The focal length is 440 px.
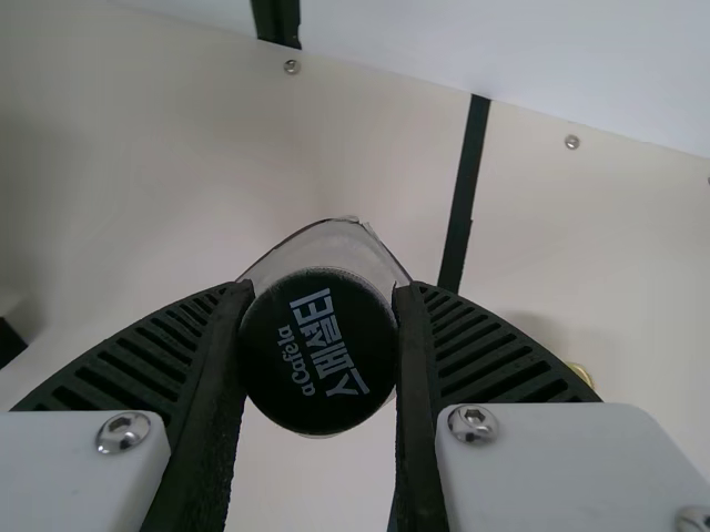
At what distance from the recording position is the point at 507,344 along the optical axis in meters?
0.088

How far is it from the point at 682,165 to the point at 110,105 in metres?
0.506

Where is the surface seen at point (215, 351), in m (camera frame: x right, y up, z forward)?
(-0.029, -0.018, 0.089)

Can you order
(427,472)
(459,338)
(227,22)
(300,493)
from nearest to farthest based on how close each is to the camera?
1. (427,472)
2. (459,338)
3. (300,493)
4. (227,22)

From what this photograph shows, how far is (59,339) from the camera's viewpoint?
32.0cm

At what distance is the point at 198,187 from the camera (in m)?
0.350

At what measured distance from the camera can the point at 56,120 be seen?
348 mm

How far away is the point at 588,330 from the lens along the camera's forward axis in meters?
0.361

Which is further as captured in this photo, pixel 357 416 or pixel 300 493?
pixel 300 493

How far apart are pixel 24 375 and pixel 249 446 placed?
171 mm

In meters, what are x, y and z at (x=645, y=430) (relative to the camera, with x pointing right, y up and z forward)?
(0.042, -0.024, 0.062)

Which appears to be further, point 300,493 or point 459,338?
point 300,493

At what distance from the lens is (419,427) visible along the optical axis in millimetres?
70

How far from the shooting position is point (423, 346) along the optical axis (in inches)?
3.49

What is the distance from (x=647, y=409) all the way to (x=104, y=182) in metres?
0.477

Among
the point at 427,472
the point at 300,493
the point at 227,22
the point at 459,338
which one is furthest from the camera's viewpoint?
the point at 227,22

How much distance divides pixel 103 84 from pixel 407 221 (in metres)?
0.276

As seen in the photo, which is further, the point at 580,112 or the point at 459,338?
the point at 580,112

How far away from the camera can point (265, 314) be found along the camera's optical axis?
0.097 metres

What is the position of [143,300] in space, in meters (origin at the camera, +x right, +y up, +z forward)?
(-0.162, -0.027, 0.331)

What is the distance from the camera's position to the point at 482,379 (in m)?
0.079

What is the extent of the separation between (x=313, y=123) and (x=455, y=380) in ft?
1.071

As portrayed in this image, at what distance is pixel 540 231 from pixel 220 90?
0.976 feet
